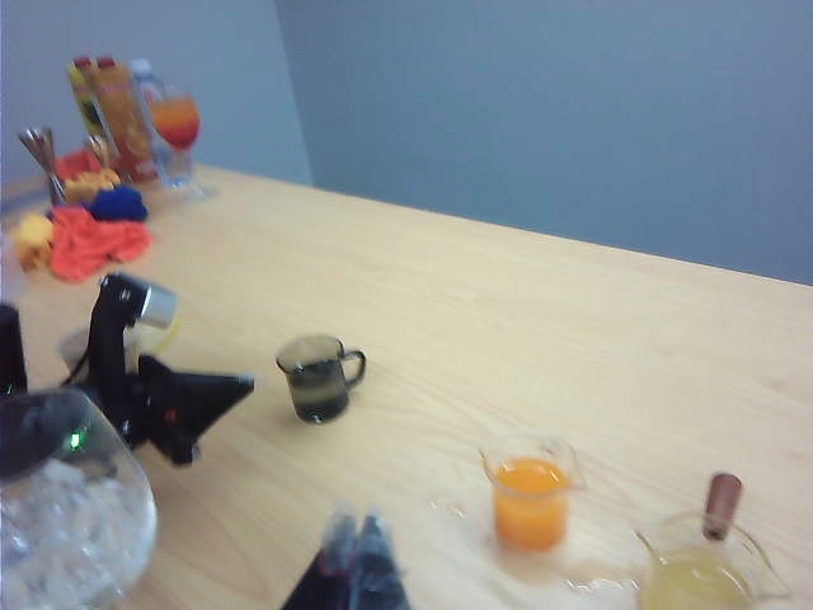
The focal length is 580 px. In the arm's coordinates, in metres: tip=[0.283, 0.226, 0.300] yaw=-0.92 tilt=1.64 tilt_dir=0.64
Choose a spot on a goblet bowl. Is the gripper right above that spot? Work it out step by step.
Goblet bowl: pixel (64, 510)
Where the gripper would land: below the picture
Gap right in the picture ≈ -0.153 m
Gap up in the picture ≈ 0.110 m
Picture right, in the arm's axes = (cos(yaw), sin(yaw)) = (cos(-0.92), sin(-0.92)) = (0.606, -0.796)
Picture up, in the arm's axes = (-sin(yaw), cos(yaw)) = (0.796, 0.606)
Move = gap right × picture right + gap up × picture up = -0.153 × (0.606, -0.796) + 0.110 × (0.796, 0.606) = (-0.005, 0.188) m
Target = tip + move = (0.283, 0.226) + (-0.005, 0.188) = (0.278, 0.414) m
Length of the move = √((-0.005)² + 0.188²) = 0.188 m
Lined up (within 0.02 m)? 0.188 ≥ 0.02, so no
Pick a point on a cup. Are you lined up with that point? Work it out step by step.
Cup: pixel (319, 379)
Where the gripper would land: below the picture
Gap right in the picture ≈ -0.098 m
Gap up in the picture ≈ 0.342 m
Picture right, in the arm's axes = (cos(yaw), sin(yaw)) = (cos(-0.92), sin(-0.92)) = (0.606, -0.796)
Picture up, in the arm's axes = (-sin(yaw), cos(yaw)) = (0.796, 0.606)
Move = gap right × picture right + gap up × picture up = -0.098 × (0.606, -0.796) + 0.342 × (0.796, 0.606) = (0.213, 0.285) m
Target = tip + move = (0.283, 0.226) + (0.213, 0.285) = (0.496, 0.511) m
Length of the move = √(0.213² + 0.285²) = 0.356 m
Lined up (within 0.02 m)? 0.356 ≥ 0.02, so no
